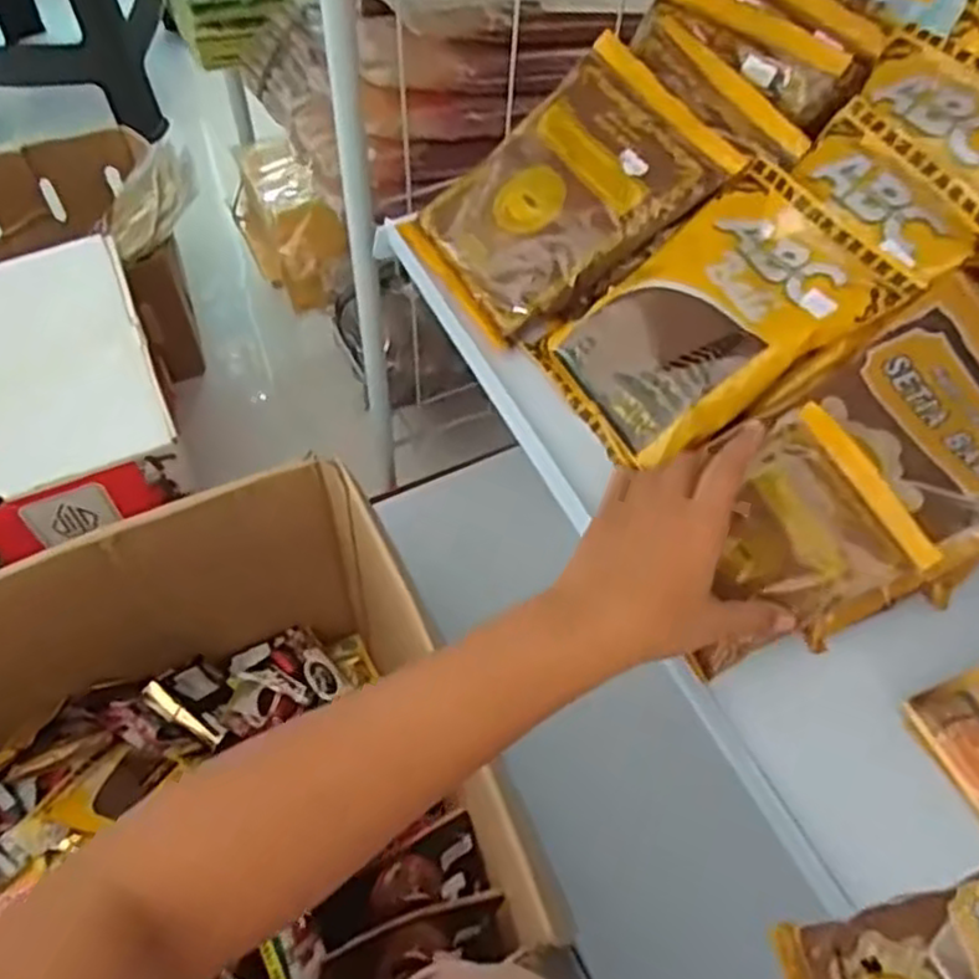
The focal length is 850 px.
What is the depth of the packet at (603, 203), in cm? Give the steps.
Opposite edges: (473, 308), (683, 103)
True size ≈ 19.3 cm
Size in the image = √((683 - 473)² + (308 - 103)²) = 293 px
Distance from the camera = focal length × true size / size in the image = 850 × 19.3 / 293 = 56.0 cm
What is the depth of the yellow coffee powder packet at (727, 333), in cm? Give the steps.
Opposite edges: (587, 425), (842, 224)
True size ≈ 19.3 cm
Size in the image = √((842 - 587)² + (425 - 224)²) = 325 px
Distance from the camera = focal length × true size / size in the image = 850 × 19.3 / 325 = 50.5 cm
